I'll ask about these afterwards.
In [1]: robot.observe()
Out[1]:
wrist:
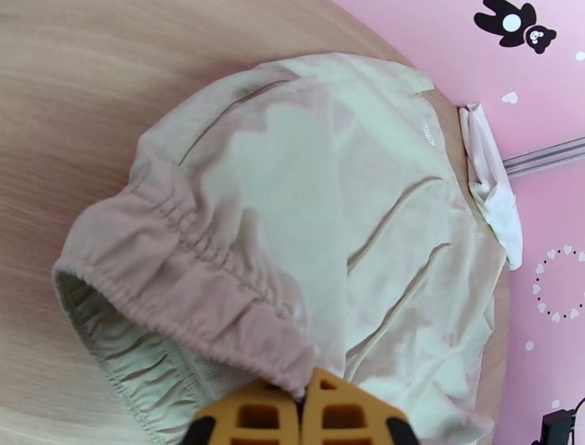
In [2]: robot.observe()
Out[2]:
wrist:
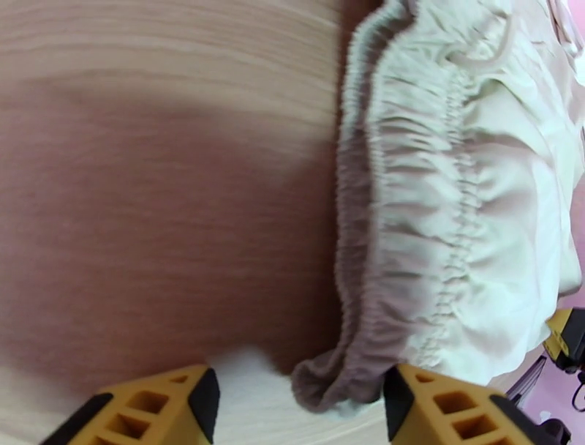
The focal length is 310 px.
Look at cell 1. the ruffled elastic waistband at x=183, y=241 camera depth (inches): 4
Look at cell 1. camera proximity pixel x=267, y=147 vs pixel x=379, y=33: pixel x=267, y=147
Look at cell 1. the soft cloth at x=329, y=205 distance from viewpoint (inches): 7
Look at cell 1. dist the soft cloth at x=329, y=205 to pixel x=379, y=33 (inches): 12
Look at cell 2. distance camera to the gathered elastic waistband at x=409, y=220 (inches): 4
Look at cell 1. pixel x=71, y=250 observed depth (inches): 3
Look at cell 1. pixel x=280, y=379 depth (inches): 3
